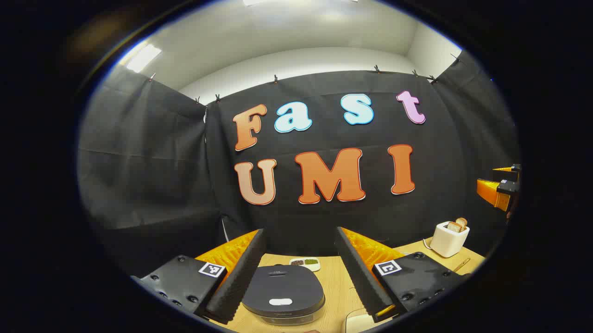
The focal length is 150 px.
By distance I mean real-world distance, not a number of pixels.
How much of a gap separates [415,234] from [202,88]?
7.605ft

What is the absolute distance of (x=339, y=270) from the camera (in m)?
0.531

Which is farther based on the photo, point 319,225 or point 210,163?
point 210,163

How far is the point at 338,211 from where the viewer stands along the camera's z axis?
0.713m

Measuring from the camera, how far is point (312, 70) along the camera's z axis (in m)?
0.934

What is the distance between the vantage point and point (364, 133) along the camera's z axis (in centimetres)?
70.2

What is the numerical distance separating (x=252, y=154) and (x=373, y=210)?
81.3 cm

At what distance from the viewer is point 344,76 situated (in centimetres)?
76.4

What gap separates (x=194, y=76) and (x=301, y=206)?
2110 millimetres

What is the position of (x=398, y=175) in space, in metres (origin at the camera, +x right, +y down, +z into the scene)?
(0.509, 0.032, 0.629)

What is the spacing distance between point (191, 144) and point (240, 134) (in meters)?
0.411

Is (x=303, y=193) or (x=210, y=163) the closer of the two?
(x=303, y=193)

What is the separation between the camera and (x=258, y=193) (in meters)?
0.900

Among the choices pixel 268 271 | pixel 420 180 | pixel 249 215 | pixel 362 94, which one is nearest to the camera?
pixel 268 271

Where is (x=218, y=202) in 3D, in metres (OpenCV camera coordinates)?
(-0.637, 0.299, 1.036)

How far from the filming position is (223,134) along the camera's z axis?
1.050 meters

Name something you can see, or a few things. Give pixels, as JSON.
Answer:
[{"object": "rice cooker", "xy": [282, 292]}]

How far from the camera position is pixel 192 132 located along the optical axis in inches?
36.38
